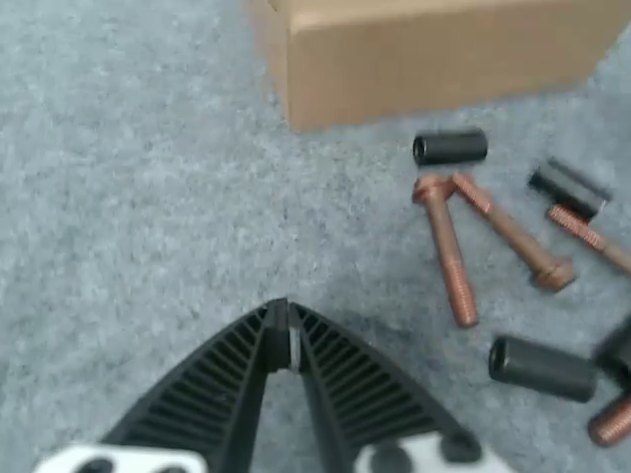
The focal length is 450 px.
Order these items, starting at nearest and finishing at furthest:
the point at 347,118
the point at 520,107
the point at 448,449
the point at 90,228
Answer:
the point at 448,449 < the point at 90,228 < the point at 347,118 < the point at 520,107

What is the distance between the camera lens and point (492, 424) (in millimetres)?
173

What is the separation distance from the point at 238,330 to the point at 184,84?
20.1 cm

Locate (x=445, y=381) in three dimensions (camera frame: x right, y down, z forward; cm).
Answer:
(5.2, 5.8, 18.1)

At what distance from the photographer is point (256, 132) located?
251mm

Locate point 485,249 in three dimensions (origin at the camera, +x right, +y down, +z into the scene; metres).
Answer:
(0.081, 0.006, 0.215)

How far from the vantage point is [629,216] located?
0.229 metres

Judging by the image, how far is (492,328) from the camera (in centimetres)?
19.4

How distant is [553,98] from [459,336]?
173 mm

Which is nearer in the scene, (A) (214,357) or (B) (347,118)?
(A) (214,357)

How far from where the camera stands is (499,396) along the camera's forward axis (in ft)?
0.587

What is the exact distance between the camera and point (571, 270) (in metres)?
0.193

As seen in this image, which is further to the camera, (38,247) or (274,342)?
(38,247)

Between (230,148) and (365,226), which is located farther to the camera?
(230,148)

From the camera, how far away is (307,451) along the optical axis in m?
0.166

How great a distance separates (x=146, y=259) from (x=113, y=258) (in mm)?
15

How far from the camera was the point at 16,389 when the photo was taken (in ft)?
0.567

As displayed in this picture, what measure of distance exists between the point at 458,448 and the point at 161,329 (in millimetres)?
142

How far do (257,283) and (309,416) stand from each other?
0.197ft

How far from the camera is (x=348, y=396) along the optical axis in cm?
9.4

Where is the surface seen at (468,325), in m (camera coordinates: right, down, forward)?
(0.064, 0.037, 0.189)

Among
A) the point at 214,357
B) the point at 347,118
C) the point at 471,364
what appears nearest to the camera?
the point at 214,357

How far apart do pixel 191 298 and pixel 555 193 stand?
0.593 ft
